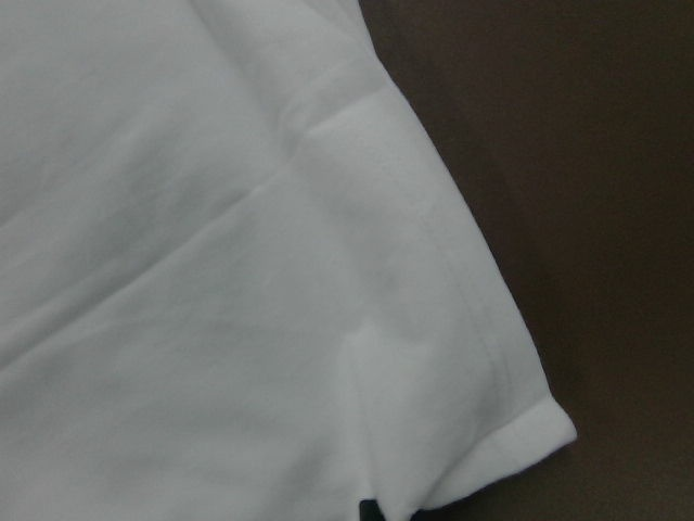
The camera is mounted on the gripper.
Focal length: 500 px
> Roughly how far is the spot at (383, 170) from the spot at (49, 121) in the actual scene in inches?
4.5
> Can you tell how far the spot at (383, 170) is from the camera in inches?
6.3
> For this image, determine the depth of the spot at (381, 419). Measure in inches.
6.1
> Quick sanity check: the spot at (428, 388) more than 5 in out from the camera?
Yep.
